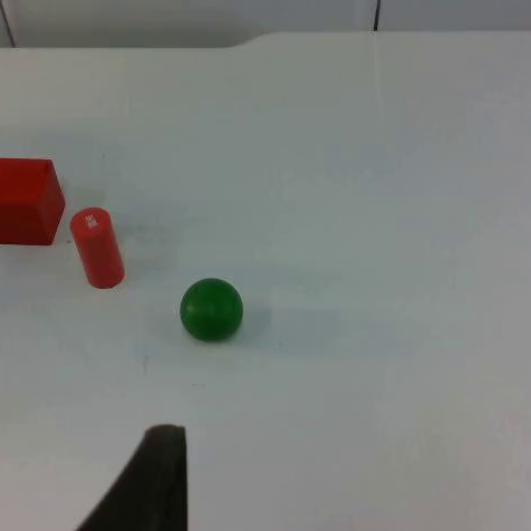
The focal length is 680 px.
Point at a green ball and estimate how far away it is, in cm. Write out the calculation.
Position in the image: (212, 307)
Endpoints: (180, 310), (242, 310)
Apparent span = 242 - 180 = 62 px
Physical span ≈ 4.3 cm
Depth = focal length × physical span / apparent span = 680 × 4.3 / 62 = 47.2 cm
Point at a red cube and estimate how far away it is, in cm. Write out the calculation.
Position in the image: (19, 198)
Endpoints: (20, 158), (20, 243)
Apparent span = 243 - 158 = 85 px
Physical span ≈ 6.6 cm
Depth = focal length × physical span / apparent span = 680 × 6.6 / 85 = 52.8 cm
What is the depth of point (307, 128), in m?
0.627
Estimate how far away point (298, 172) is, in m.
0.589
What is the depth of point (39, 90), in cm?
68.8
